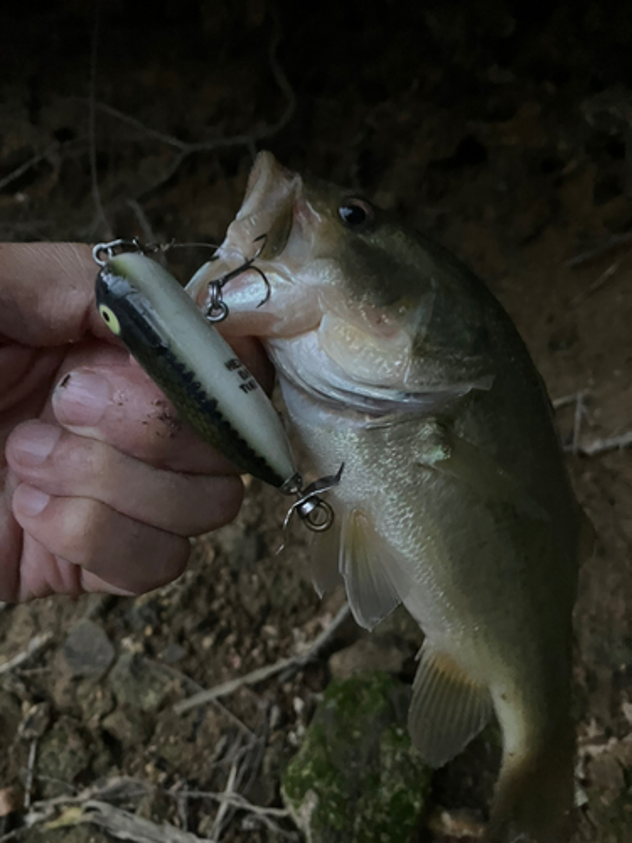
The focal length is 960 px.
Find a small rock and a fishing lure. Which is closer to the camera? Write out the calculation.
Small rock: at (368, 658), depth ≈ 31.1 cm
Fishing lure: at (201, 371), depth ≈ 17.2 cm
Compare the depths: 17.2 < 31.1
Closer to the camera: fishing lure
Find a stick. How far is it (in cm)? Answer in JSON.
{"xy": [267, 668], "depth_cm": 31.7}
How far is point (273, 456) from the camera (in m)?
0.18
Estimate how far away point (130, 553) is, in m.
0.22
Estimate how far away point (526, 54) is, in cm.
36.4
